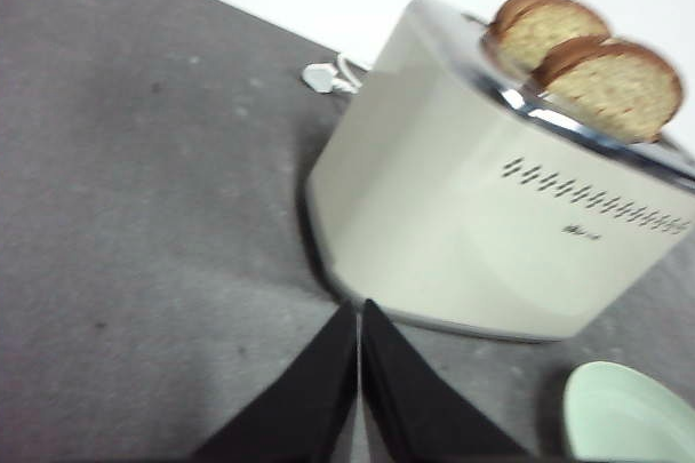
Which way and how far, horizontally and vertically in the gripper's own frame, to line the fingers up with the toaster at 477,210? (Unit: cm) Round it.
It's 7 centimetres to the right and 4 centimetres down.
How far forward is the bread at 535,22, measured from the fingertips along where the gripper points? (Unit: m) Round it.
Estimated 0.26 metres.
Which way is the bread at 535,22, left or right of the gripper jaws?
Going by the photo, right.
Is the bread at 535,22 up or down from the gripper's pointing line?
For pointing at the bread at 535,22, the required vertical shift in the tool frame is up.
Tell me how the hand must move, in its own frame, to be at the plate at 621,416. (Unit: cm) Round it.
The fingertips will meet the plate at 621,416 after a gripper-frame move of 21 centimetres to the right, 24 centimetres down and 22 centimetres forward.
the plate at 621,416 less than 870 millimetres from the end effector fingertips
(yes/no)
Yes.
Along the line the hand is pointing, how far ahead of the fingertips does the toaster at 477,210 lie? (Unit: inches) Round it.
Looks like 7 inches.
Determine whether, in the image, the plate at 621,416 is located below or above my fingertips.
In the image, the plate at 621,416 is below the fingertips.
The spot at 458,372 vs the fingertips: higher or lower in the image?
The spot at 458,372 is lower in the image.
